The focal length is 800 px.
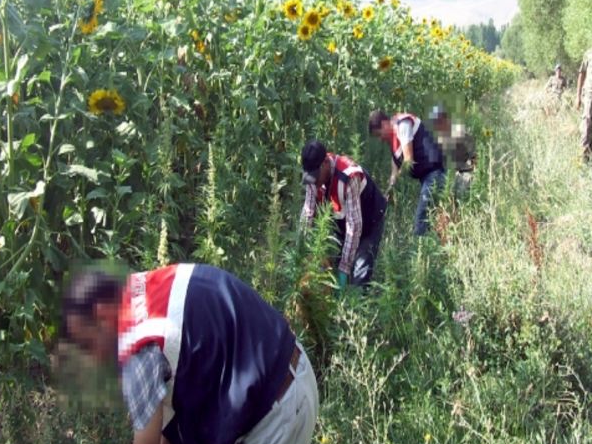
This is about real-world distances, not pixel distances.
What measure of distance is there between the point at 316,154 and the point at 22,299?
1773 mm

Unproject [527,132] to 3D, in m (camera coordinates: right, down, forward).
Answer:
(3.35, -1.30, 11.56)

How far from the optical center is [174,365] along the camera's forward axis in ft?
7.61

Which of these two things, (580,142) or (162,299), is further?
(580,142)

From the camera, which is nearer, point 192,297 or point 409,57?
point 192,297

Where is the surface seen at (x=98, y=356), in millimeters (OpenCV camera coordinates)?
(-532, 363, 2184)

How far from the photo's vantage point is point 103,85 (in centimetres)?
419

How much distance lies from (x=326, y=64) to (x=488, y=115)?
329 inches

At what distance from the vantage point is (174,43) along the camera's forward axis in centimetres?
516

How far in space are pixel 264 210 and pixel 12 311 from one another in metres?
2.55

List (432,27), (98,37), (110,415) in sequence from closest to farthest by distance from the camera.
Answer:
(110,415)
(98,37)
(432,27)

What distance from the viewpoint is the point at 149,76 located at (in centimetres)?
475

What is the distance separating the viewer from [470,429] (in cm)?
321

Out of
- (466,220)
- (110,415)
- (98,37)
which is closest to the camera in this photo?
(110,415)

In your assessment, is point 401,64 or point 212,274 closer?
point 212,274

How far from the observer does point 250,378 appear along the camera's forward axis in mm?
2421

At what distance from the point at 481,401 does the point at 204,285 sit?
1.78m

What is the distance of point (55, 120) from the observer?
3577mm

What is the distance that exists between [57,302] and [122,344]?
69 centimetres

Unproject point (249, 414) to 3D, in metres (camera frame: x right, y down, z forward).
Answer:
(-0.14, 0.59, 2.47)

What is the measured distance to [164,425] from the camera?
251 centimetres

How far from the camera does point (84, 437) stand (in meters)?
3.35

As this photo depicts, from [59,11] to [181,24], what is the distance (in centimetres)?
126
